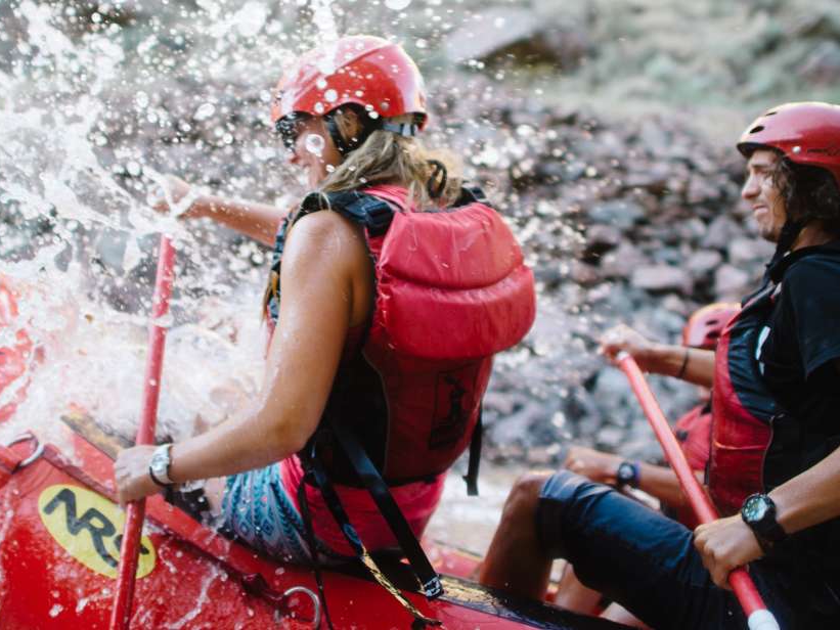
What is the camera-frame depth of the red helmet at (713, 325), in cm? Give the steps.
Opposite edges: (681, 343), (739, 304)
True size across the view ≈ 34.6 cm
Apparent size = √((739 - 681)² + (343 - 304)²) = 70 px
Focal length ≈ 780 px
Depth = focal length × true size / apparent size = 780 × 34.6 / 70 = 385.5 cm
